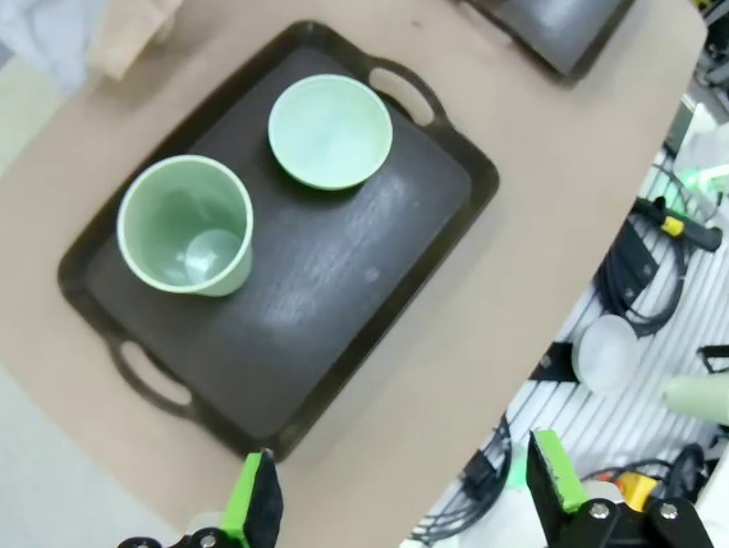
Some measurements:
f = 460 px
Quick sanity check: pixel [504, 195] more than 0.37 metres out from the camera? yes
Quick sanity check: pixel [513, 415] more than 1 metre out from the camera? no
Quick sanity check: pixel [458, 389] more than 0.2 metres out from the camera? yes
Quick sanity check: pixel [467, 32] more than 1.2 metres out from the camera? no
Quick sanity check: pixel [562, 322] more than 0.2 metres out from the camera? yes
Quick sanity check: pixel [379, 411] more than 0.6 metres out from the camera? no
